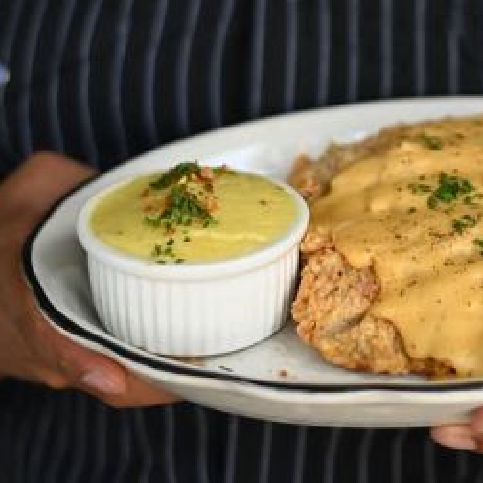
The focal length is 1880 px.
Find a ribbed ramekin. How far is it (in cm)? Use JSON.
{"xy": [192, 292], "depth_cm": 75.9}
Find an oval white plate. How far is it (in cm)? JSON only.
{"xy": [296, 363], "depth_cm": 77.3}
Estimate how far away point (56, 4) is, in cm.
90.7
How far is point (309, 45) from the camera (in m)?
0.903
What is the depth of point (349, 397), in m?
0.691
